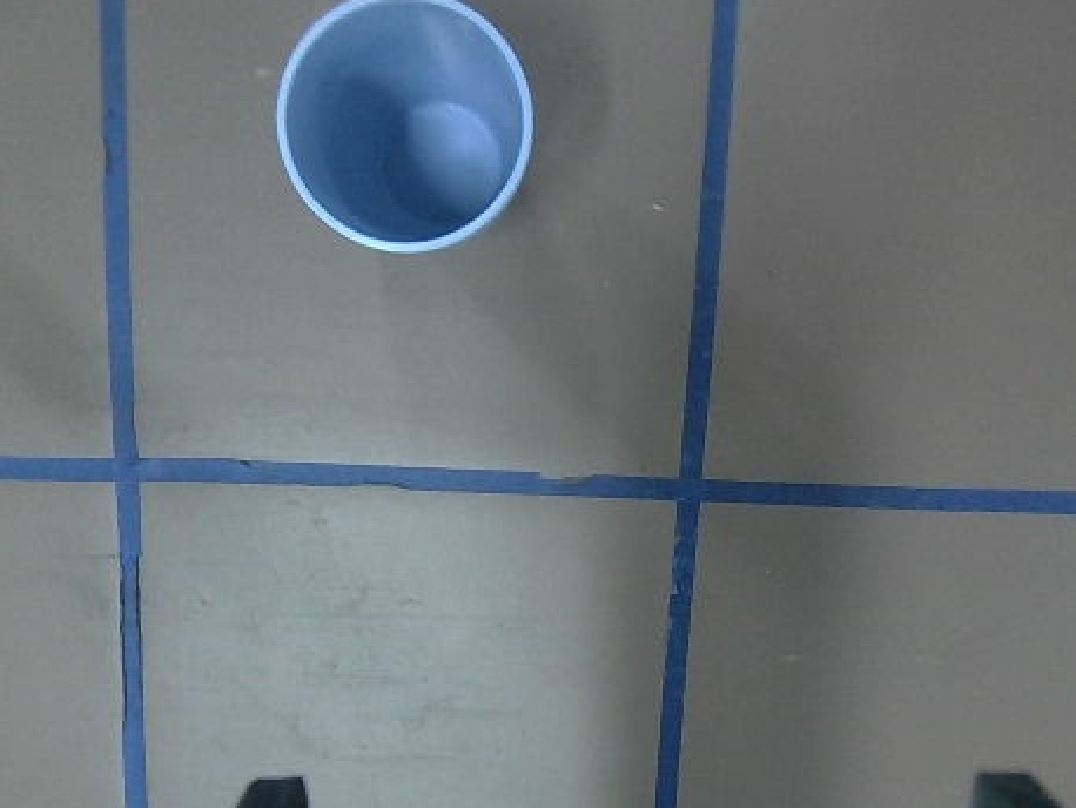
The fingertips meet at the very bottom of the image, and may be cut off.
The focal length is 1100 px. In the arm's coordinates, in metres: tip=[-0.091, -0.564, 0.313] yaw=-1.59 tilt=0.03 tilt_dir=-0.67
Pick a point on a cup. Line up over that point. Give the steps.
Cup: pixel (407, 111)
Where the gripper would land: (591, 484)
Offset right in the picture ≈ -0.071 m
Offset up in the picture ≈ 0.152 m
Picture right, in the arm's axes = (cos(yaw), sin(yaw)) = (cos(-1.59), sin(-1.59)) = (-0.019, -1.000)
Picture up, in the arm's axes = (-sin(yaw), cos(yaw)) = (1.000, -0.019)
Move = offset right × picture right + offset up × picture up = -0.071 × (-0.019, -1.000) + 0.152 × (1.000, -0.019) = (0.153, 0.068) m
Target = tip + move = (-0.091, -0.564) + (0.153, 0.068) = (0.062, -0.496) m
Distance to move = √(0.153² + 0.068²) = 0.167 m
Already lined up (within 0.02 m)? 0.167 ≥ 0.02, so no
